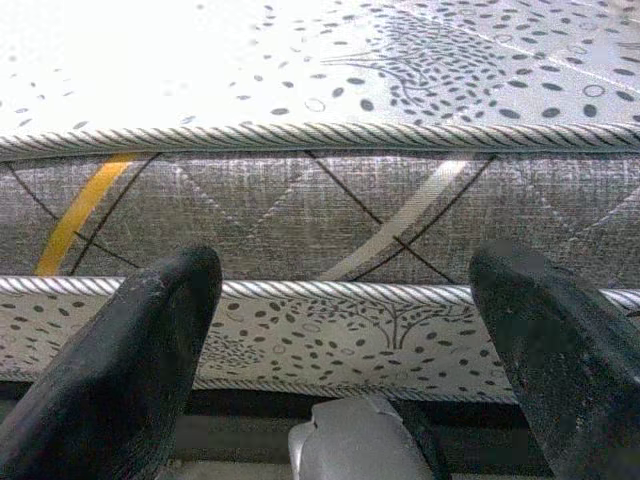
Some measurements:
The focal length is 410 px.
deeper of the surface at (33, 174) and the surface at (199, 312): surface at (33, 174)
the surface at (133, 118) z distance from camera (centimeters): 17
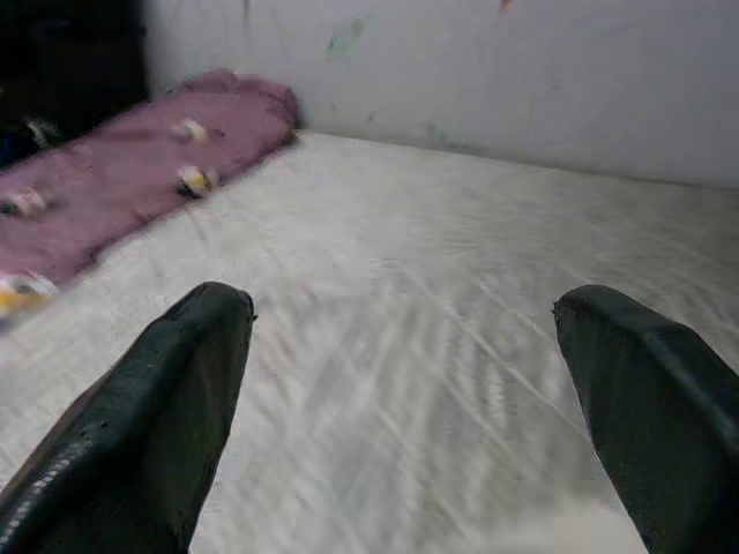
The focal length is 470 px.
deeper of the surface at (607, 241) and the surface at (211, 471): surface at (607, 241)
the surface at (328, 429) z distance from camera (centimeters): 52
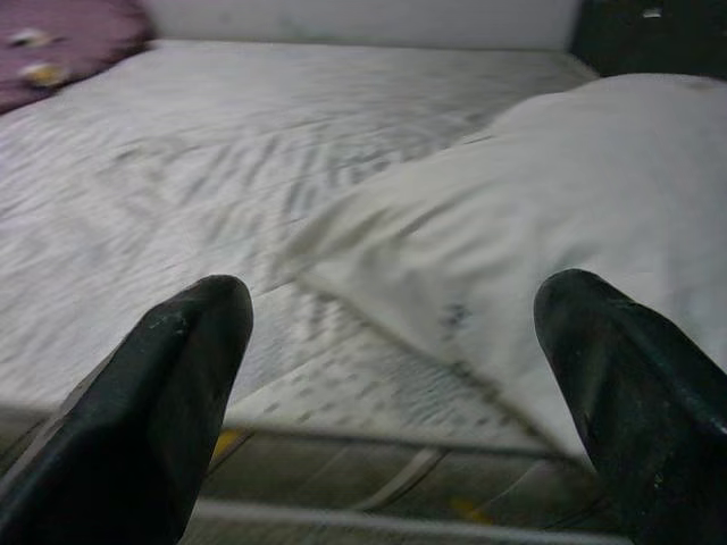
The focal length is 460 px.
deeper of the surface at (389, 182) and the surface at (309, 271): surface at (309, 271)
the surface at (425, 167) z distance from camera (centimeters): 40
